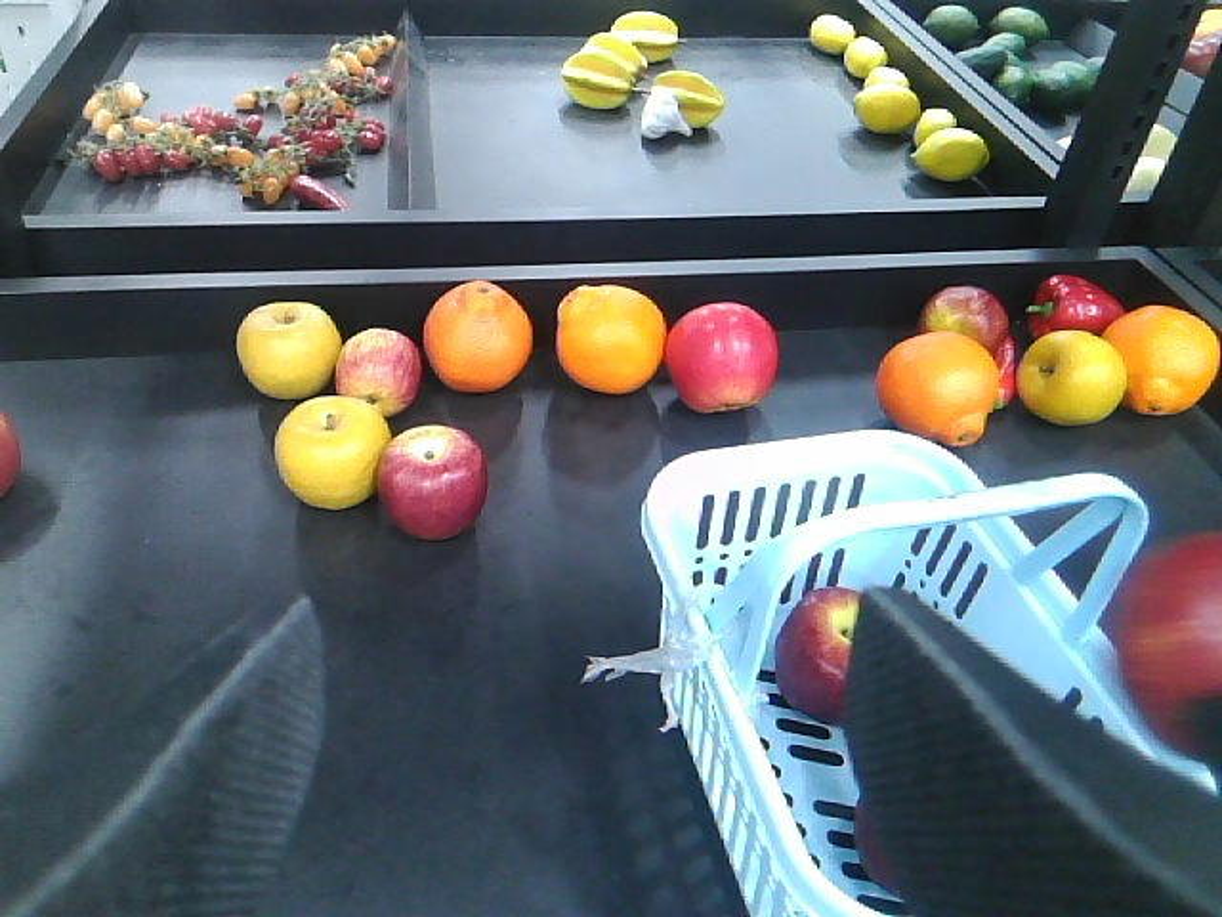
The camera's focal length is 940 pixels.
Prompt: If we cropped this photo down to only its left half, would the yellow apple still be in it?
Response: yes

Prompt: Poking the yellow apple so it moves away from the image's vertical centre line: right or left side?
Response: right

